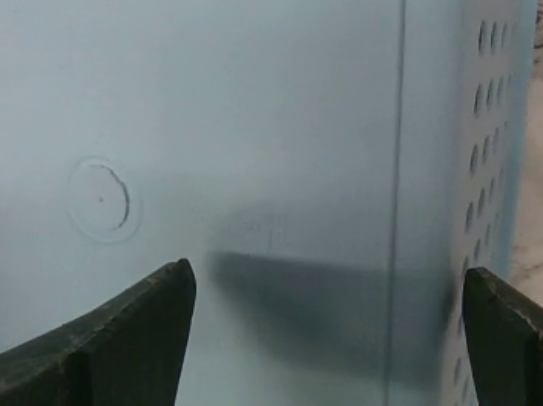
What's the remaining forward stroke to the blue basket @ <236, 52>?
A. 0.04 m B. 0.14 m C. 0.27 m D. 0.07 m
Answer: A. 0.04 m
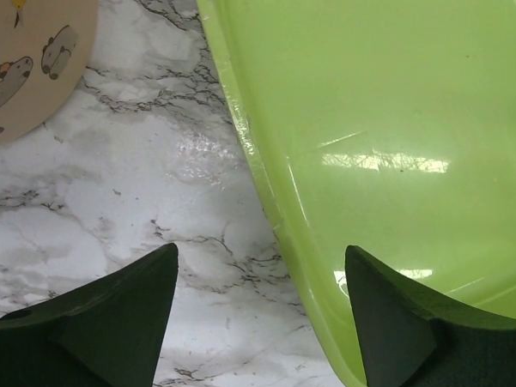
What's the remaining forward stroke to the green tray @ <390, 117>?
A. 0.20 m B. 0.14 m
Answer: B. 0.14 m
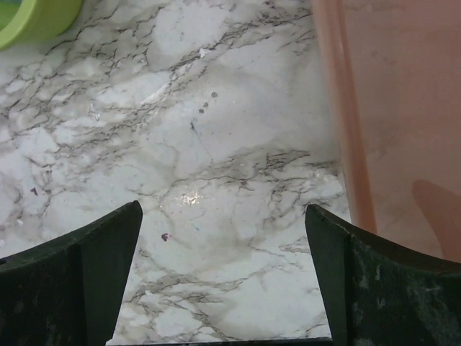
What's the remaining forward stroke to the green container @ <31, 21>?
A. 0.12 m B. 0.08 m
Answer: A. 0.12 m
